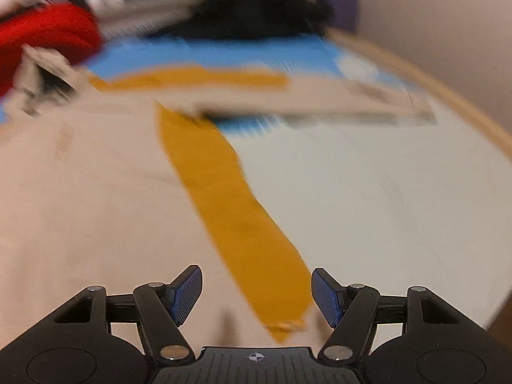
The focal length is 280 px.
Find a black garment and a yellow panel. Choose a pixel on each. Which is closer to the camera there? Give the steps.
Black garment: at (259, 14), depth ~ 77.2 cm
Yellow panel: at (230, 210), depth ~ 27.0 cm
Compare the depths: 27.0 < 77.2
Closer to the camera: yellow panel
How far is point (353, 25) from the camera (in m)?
1.134
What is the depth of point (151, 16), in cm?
99.6
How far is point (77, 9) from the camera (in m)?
0.615
